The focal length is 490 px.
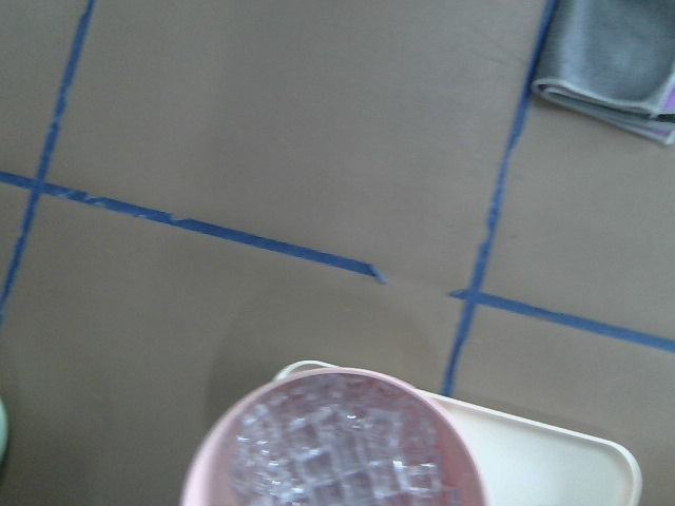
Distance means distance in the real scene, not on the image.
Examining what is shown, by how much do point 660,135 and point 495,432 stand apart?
0.290 m

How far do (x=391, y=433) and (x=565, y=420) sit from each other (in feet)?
0.537

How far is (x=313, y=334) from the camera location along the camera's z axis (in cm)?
42.4

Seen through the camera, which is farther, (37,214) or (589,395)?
(37,214)

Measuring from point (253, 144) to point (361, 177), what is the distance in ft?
0.329

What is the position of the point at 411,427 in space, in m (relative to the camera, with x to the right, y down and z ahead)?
(0.053, 0.128, 0.355)

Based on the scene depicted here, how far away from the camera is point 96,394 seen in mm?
430

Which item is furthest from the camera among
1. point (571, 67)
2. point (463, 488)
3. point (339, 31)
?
point (339, 31)

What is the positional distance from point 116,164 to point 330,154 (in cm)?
19.3

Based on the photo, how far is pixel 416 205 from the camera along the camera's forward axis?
0.426m

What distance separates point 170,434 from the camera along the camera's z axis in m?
0.425

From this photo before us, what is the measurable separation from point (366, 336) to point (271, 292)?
91 millimetres

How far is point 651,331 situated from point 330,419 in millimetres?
281

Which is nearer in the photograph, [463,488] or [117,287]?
[463,488]

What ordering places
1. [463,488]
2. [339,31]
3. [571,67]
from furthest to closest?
[339,31]
[571,67]
[463,488]

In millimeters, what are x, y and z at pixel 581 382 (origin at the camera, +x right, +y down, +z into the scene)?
(205, 111, 412)

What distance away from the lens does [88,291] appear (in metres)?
0.435

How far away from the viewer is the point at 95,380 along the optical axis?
43.0 centimetres

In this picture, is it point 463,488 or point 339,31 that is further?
point 339,31

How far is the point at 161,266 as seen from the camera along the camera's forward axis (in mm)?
433

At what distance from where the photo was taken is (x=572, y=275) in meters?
0.417

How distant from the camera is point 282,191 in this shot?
43.2 centimetres

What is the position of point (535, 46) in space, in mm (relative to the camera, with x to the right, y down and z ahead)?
(172, -180, 428)
